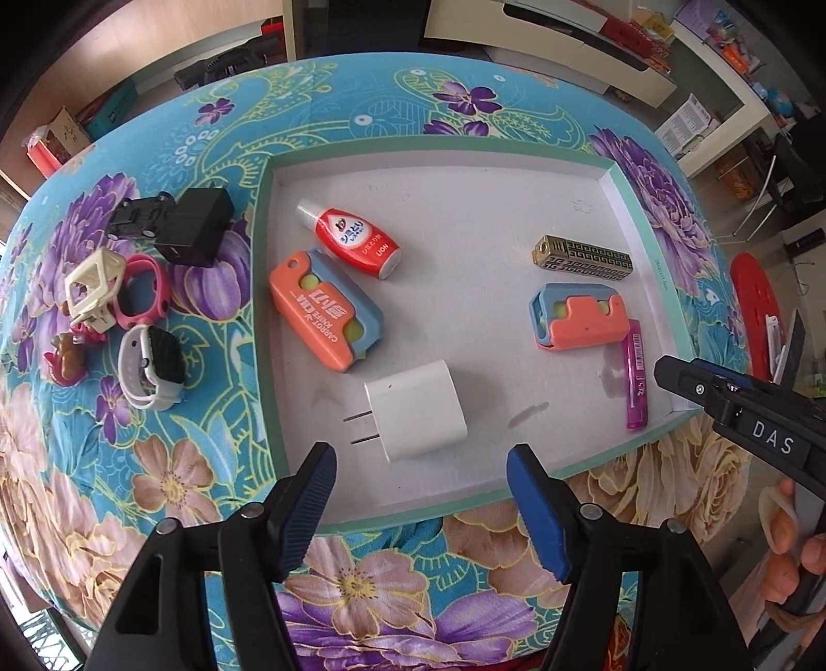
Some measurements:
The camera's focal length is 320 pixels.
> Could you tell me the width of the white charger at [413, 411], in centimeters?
About 4.2 cm.
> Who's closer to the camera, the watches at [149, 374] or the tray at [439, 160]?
The watches.
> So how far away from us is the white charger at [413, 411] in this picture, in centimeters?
About 15.0 cm.
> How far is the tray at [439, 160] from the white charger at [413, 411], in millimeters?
About 182 mm.
